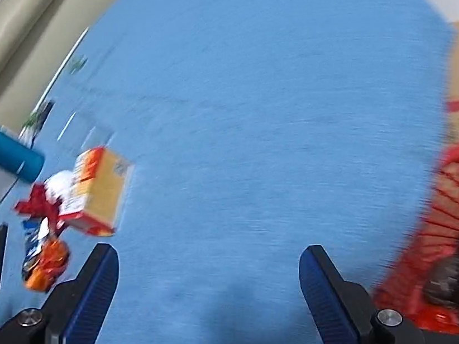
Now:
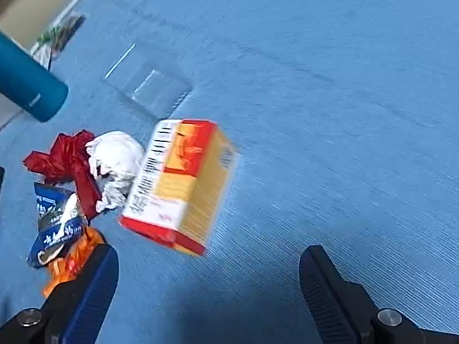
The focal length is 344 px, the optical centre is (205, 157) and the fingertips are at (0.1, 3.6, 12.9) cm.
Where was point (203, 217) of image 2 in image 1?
[107, 206]
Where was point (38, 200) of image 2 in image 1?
[25, 232]
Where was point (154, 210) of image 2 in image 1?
[74, 204]
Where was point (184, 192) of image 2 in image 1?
[87, 189]
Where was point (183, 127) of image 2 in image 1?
[89, 153]
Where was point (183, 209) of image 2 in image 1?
[86, 198]
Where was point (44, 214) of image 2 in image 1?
[28, 238]
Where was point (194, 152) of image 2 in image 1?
[93, 165]
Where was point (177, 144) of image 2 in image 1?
[85, 164]
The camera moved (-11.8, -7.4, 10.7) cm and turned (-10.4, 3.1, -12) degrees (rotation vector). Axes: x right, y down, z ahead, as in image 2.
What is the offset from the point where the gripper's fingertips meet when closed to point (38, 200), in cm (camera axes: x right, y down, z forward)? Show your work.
Match in image 1: (25, 232)
Lens distortion: significant, but it mostly cancels in the depth
Corrected for the turn = (25, 232) rotated by (10.4, -3.1, 12) degrees = (-2, 129)
Parallax in y = 129 − 200 = -71 px
Pixels from centre = 129 − 157 = -28 px
Depth = (focal length × move down − pixels from centre × move ahead) ÷ parallax = (344 × (-7.4) − (-28) × 10.7) ÷ (-71) = (-2545.6 − (-299.6)) ÷ (-71) = -2246 ÷ (-71) = 31.6 cm
Right of the camera ≈ -16.8 cm
Down from the camera ≈ 4.3 cm
From the fingertips = (right, down, depth) − fingertips = (-16.8, 4.3, 31.6) − (0.1, 3.6, 12.9) = (-16.9, 0.7, 18.7) cm
Between the fingers? no
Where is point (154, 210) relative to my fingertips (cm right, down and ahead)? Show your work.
Match in image 1: (74, 204)
Lens distortion: too large to triangulate
Estimated depth ≈ 21.1 cm
Right of the camera = (x − centre x) × depth ÷ focal length = (154 − 205) × 21.1 ÷ 344 = -3.1 cm
Down from the camera = (y − centre y) × depth ÷ focal length = (210 − 157) × 21.1 ÷ 344 = 3.3 cm
From the fingertips = (right, down, depth) − fingertips = (-3.1, 3.3, 21.1) − (0.1, 3.6, 12.9) = (-3.2, -0.3, 8.2) cm
Between the fingers? no
